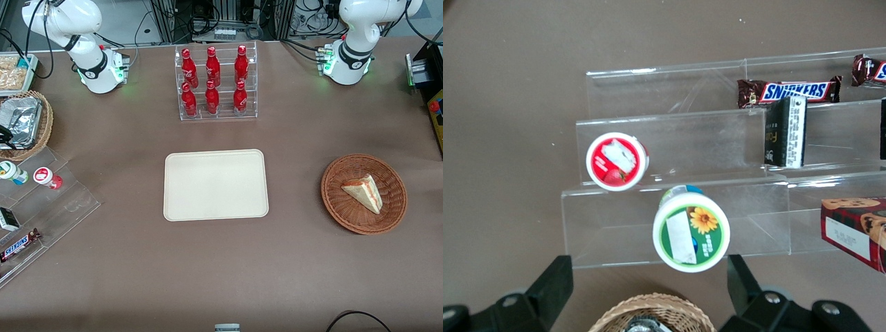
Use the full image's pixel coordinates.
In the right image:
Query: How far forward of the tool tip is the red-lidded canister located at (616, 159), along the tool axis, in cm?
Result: 10 cm.
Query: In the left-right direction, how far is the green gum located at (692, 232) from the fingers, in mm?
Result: 27 mm to the right.
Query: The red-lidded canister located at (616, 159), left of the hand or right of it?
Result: Left.
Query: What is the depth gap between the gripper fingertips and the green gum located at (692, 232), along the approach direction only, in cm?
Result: 3 cm.
